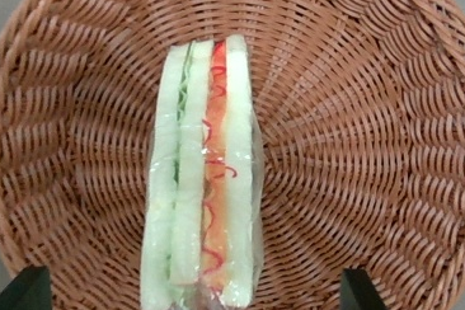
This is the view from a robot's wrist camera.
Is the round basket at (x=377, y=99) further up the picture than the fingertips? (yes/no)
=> Yes.
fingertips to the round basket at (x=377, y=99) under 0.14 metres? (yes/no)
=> No.
